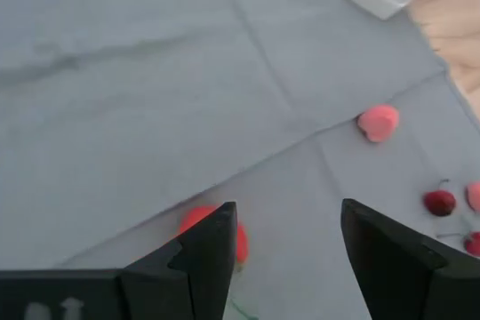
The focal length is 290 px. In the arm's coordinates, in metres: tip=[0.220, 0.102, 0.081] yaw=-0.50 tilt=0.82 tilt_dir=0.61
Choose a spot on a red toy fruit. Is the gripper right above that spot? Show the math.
Red toy fruit: at (478, 241)
Going straight down, the gripper lands at: (220, 238)
Gap right in the picture ≈ 0.236 m
Gap up in the picture ≈ 0.005 m
Picture right, in the arm's axes = (cos(yaw), sin(yaw)) = (cos(-0.50), sin(-0.50)) = (0.878, -0.479)
Picture up, in the arm's axes = (-sin(yaw), cos(yaw)) = (0.479, 0.878)
Move = gap right * picture right + gap up * picture up = 0.236 * (0.878, -0.479) + 0.005 * (0.479, 0.878) = (0.210, -0.109) m
Goal = tip + move = (0.220, 0.102) + (0.210, -0.109) = (0.430, -0.007) m
Length of the move = sqrt(0.210^2 + (-0.109)^2) = 0.237 m
Lined up (within 0.02 m)? 0.237 >= 0.02, so no
